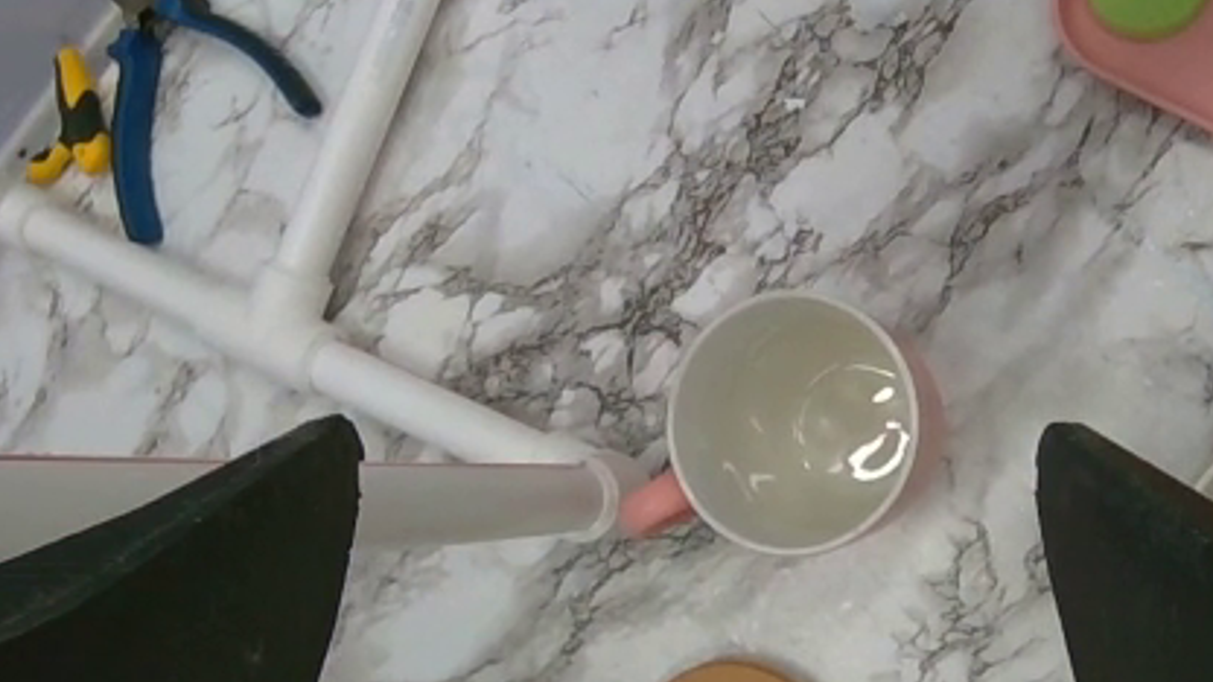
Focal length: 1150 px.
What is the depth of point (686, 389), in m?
0.370
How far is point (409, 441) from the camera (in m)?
0.517
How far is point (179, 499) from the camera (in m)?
0.112
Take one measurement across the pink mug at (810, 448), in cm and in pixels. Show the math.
Real size ≈ 8.4 cm
Edges: (671, 392), (917, 492)
Size in pixels = √((917 - 671)² + (492 - 392)²) = 266 px
